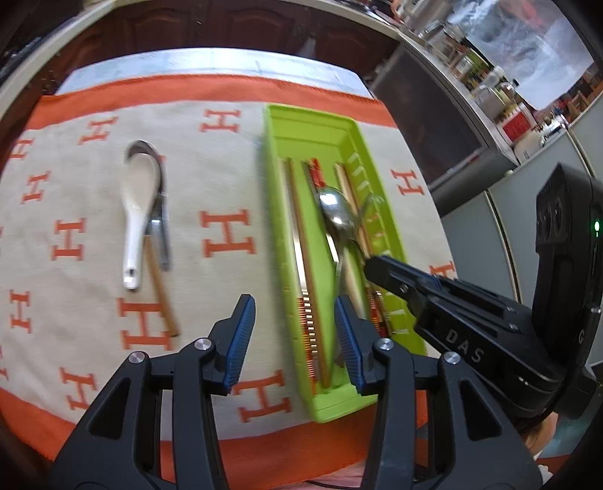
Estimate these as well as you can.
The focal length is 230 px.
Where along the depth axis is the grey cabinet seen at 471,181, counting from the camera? Maybe 51.2 cm.
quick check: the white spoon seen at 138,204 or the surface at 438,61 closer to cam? The white spoon seen at 138,204 is nearer the lens.
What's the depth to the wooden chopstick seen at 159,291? The camera is 15.6 cm from the wooden chopstick seen at 159,291.
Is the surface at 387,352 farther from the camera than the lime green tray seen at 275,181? no
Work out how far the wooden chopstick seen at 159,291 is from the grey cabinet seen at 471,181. Just about 73.7 cm.
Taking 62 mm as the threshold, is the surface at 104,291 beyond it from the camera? yes
